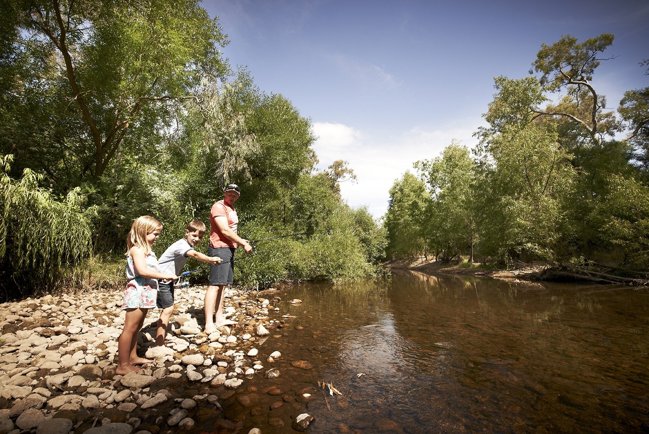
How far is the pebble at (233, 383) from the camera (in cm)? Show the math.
Edge pixels: (224, 385), (243, 381)
Physical size ≈ 22.5 cm
Apparent size = √((243 - 224)² + (385 - 381)²) = 19 px
Focal length ≈ 270 px
Depth = focal length × physical size / apparent size = 270 × 22.5 / 19 = 319.7 cm
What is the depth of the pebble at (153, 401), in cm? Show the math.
Edge pixels: (143, 409), (165, 395)
Physical size ≈ 26.2 cm
Apparent size = √((165 - 143)² + (409 - 395)²) = 26 px
Depth = focal length × physical size / apparent size = 270 × 26.2 / 26 = 272.1 cm
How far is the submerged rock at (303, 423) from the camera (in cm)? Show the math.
Edge pixels: (308, 414), (295, 430)
Physical size ≈ 18.5 cm
Apparent size = √((308 - 295)² + (430 - 414)²) = 21 px
Depth = focal length × physical size / apparent size = 270 × 18.5 / 21 = 237.9 cm
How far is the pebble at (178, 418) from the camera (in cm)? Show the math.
Edge pixels: (167, 424), (186, 410)
Physical size ≈ 21.7 cm
Apparent size = √((186 - 167)² + (424 - 410)²) = 24 px
Depth = focal length × physical size / apparent size = 270 × 21.7 / 24 = 244.1 cm
